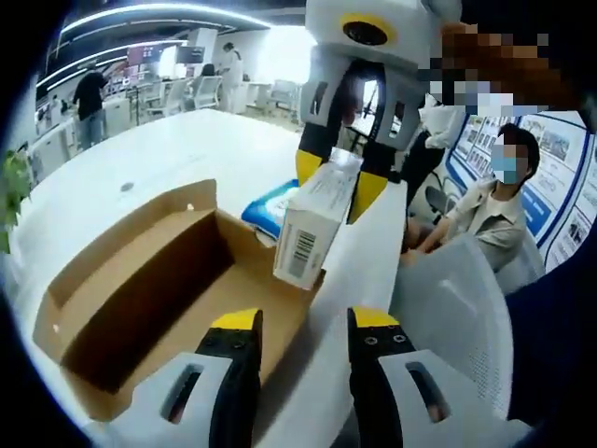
### Using depth, how far is point (439, 281) from point (168, 158)? Roughly is fine.
701 mm

### Between point (181, 189) and point (168, 158), which is nearer the lens?
Point (181, 189)

### What distance is point (323, 77) from the camera at? Roughly is fine.
113 mm

### Please compute the straight-line distance between point (181, 189) and point (274, 133). Roughly is fine.
579 mm

### In terms of distance to the camera, which is greater: point (439, 281) or point (191, 109)?
Point (191, 109)

### For my depth test, please say which of point (368, 217) and point (274, 133) is the farther object.
Point (274, 133)

